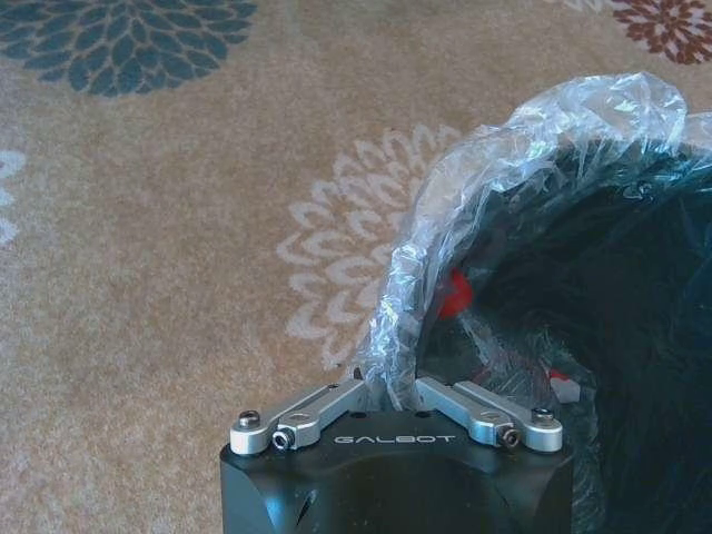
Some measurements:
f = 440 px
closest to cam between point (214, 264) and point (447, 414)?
point (447, 414)
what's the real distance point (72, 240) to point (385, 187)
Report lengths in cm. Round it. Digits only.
39
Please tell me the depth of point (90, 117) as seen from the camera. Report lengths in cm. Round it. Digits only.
58
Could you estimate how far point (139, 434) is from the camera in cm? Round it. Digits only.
45
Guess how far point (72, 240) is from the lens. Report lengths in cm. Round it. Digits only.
51
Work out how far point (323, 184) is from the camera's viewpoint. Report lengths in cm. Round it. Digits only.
59
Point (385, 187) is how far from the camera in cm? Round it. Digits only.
60
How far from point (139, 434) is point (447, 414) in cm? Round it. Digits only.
41
